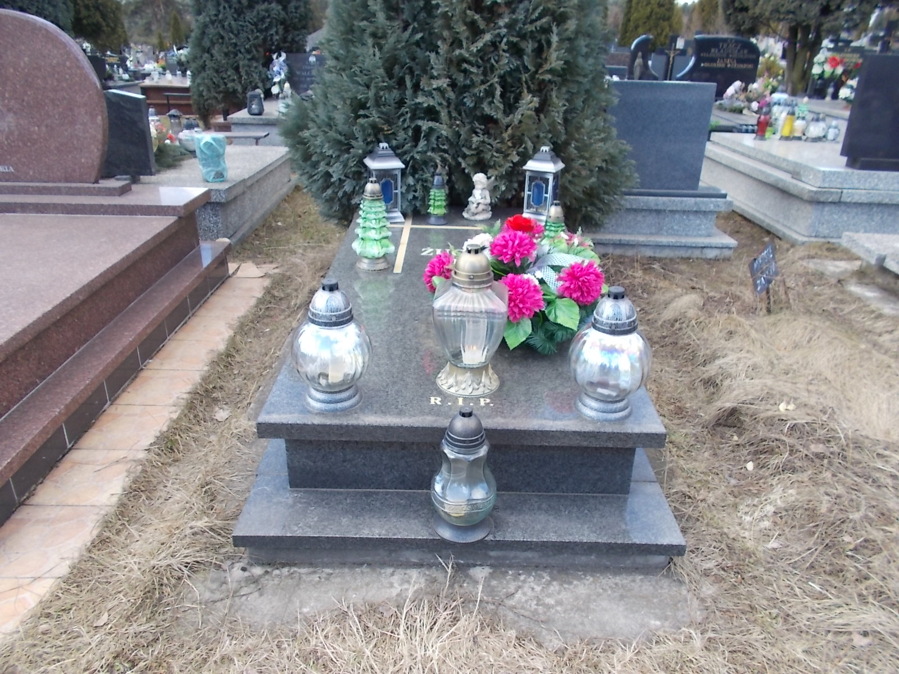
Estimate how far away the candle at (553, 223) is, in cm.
288.4
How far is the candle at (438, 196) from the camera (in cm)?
325.0
